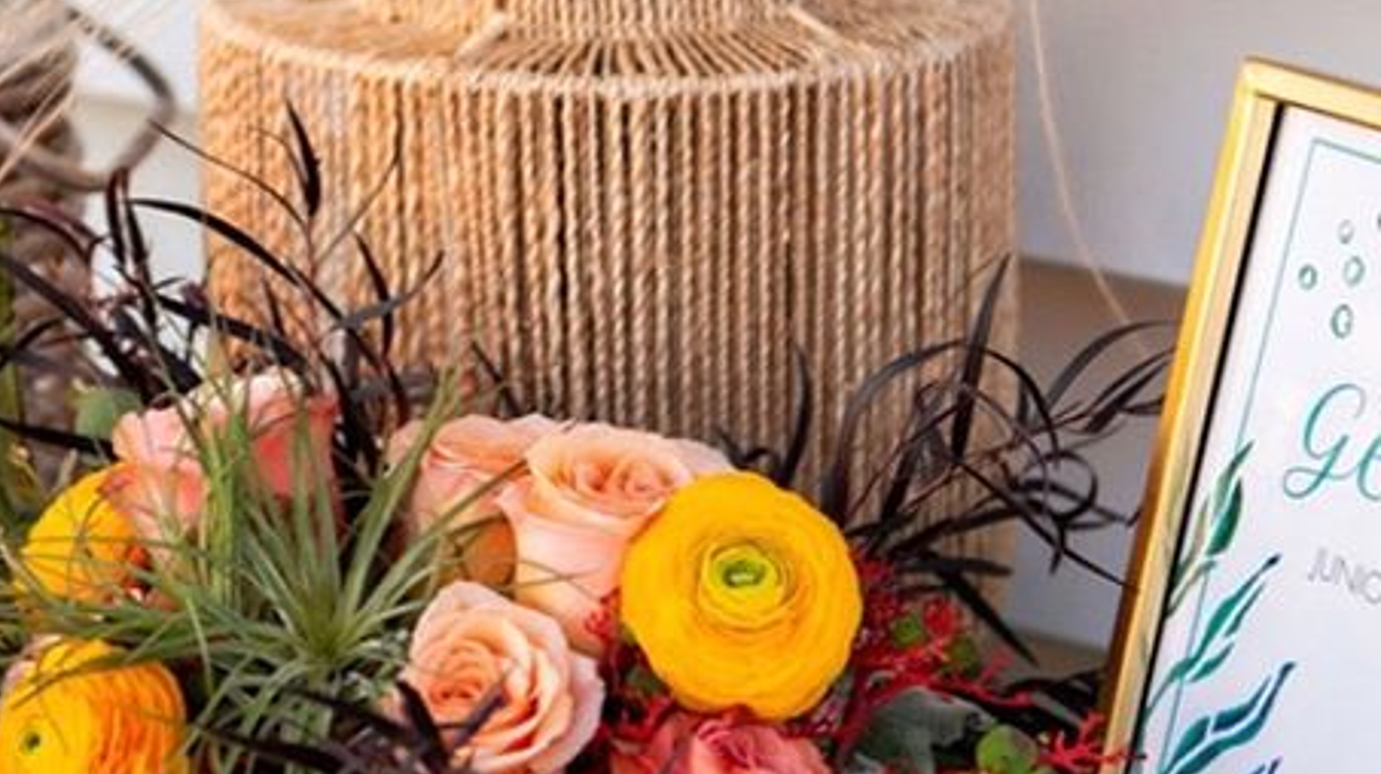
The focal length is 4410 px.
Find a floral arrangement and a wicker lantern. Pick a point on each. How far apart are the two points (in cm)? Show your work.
Floral arrangement: pixel (443, 729), depth ≈ 108.5 cm
Wicker lantern: pixel (635, 141), depth ≈ 123.3 cm
Offset across the image ≈ 16.5 cm
Depth offset = 123.3 − 108.5 = 14.8 cm
Straight-line distance = √(offset across the image² + depth offset²) = √(16.5² + 14.8²) = 22.2 cm
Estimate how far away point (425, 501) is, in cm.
116.0
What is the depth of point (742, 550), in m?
1.107
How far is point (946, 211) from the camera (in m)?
1.277
